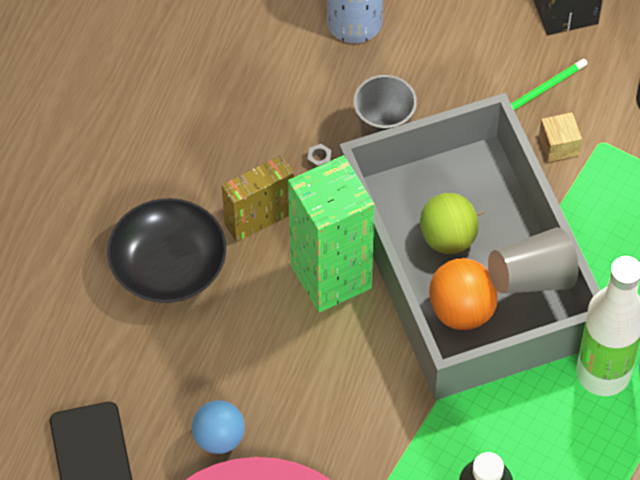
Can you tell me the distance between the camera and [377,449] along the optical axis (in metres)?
2.540

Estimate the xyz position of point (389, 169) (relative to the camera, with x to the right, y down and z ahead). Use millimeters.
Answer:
(80, -81, 2709)

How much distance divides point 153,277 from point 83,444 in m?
0.217

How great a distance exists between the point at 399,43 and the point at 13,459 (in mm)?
685

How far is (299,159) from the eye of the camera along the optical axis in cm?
272.1

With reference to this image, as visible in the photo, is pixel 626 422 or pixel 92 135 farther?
pixel 92 135

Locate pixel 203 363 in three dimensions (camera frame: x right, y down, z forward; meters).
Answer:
(-0.128, 0.136, 2.592)

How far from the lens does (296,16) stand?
9.251 feet

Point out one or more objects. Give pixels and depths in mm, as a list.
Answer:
- bowl (166, 250): 2657 mm
- ball (218, 427): 2494 mm

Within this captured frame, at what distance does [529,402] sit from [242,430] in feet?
1.036

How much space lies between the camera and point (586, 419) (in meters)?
2.556

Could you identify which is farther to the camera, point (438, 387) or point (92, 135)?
point (92, 135)

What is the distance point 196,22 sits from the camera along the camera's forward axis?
9.239 feet

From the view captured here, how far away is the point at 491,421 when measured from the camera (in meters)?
2.555

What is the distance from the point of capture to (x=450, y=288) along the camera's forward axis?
2.550m

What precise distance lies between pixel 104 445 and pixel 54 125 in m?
0.419

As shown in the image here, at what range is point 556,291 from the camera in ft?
8.629

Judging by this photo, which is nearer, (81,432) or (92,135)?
(81,432)
